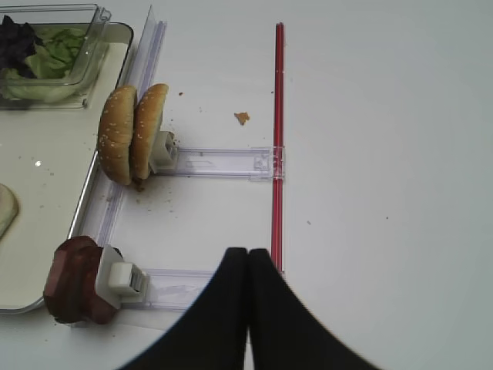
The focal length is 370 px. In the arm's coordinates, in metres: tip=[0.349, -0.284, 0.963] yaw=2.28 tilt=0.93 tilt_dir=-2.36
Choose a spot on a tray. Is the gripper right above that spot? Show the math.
Tray: pixel (47, 144)
Spot straight below the gripper: (269, 342)
Offset right in the image ≈ -0.236 m
Offset up in the image ≈ 0.200 m
Image right, in the arm's axes = (cos(yaw), sin(yaw)) = (cos(2.28), sin(2.28)) = (-0.651, 0.759)
Image up, in the arm's axes = (-sin(yaw), cos(yaw)) = (-0.759, -0.651)
Move = offset right × image right + offset up × image up = -0.236 × (-0.651, 0.759) + 0.200 × (-0.759, -0.651) = (0.002, -0.309) m
New position = tip + move = (0.349, -0.284) + (0.002, -0.309) = (0.351, -0.593) m
Length of the move = √(0.002² + (-0.309)²) = 0.309 m
Lined up (within 0.02 m)? 0.309 ≥ 0.02, so no
